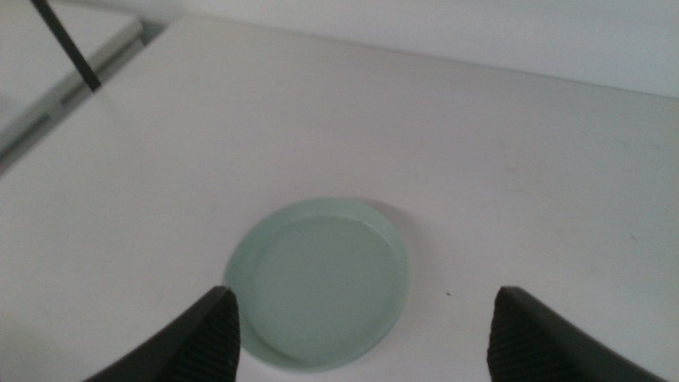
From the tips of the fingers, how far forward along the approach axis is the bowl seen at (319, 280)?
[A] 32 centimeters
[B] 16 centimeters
[A]
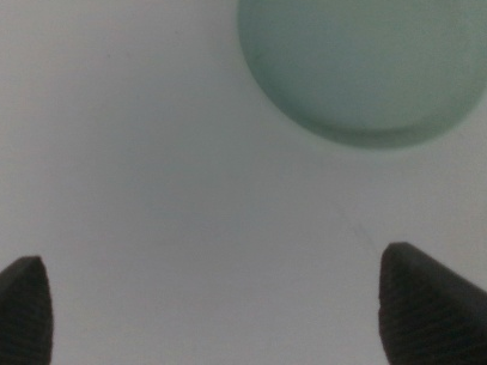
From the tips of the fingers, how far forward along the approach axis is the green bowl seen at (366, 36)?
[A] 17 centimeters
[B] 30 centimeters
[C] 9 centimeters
[B]
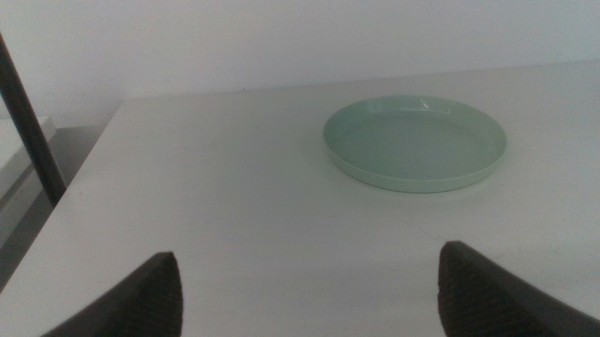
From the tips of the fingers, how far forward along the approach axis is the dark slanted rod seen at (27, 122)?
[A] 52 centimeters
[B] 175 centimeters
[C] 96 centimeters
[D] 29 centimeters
[D]
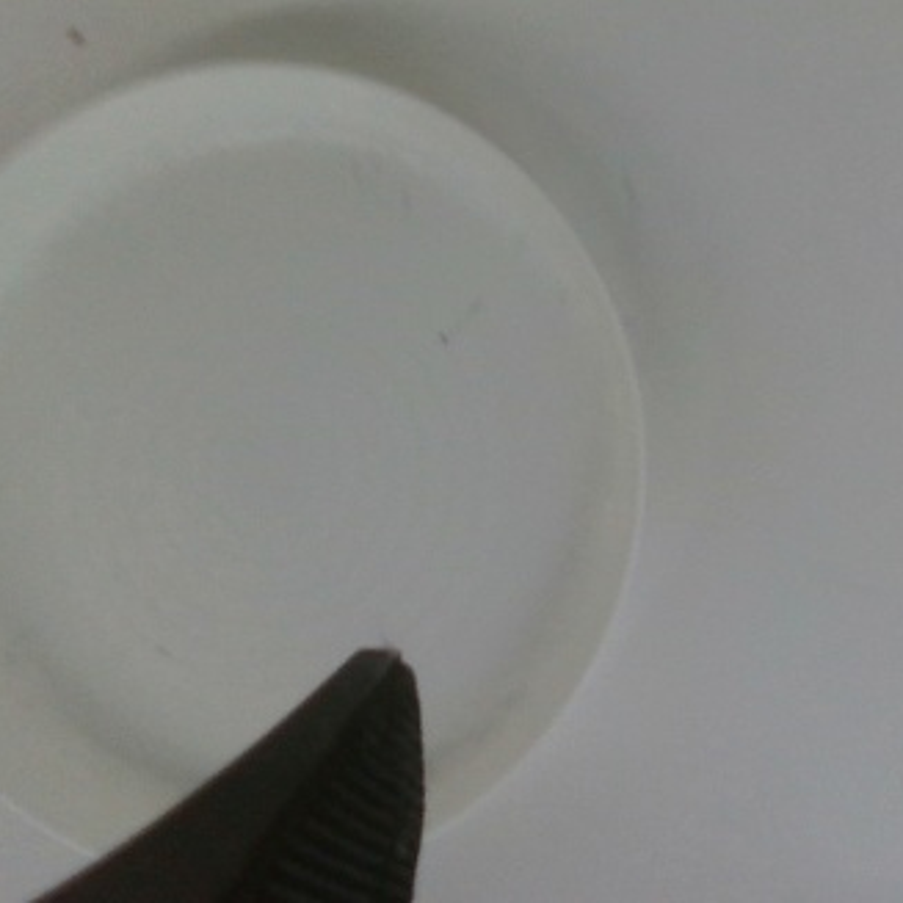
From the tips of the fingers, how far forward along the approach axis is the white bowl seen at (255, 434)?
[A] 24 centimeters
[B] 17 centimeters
[B]
